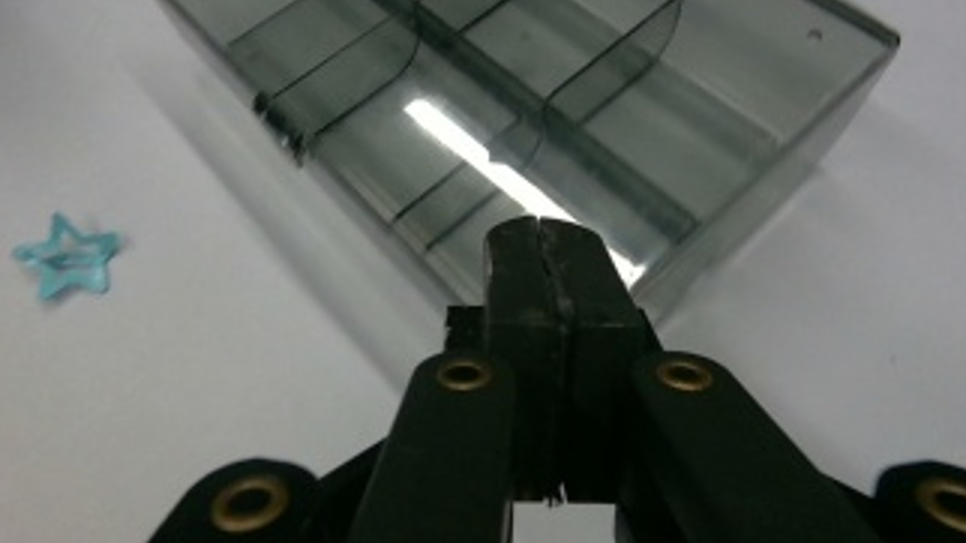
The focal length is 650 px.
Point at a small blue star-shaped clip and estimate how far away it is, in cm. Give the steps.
Position in the image: (70, 256)
Edge pixels: (21, 246), (106, 276)
Size in pixels = sqrt((106 - 21)**2 + (276 - 246)**2) = 90 px
Actual size ~ 2.9 cm
Distance from the camera = focal length * actual size / size in pixels = 650 * 2.9 / 90 = 20.9 cm
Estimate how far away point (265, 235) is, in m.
0.20
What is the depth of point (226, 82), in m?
0.23
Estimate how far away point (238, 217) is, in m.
0.21
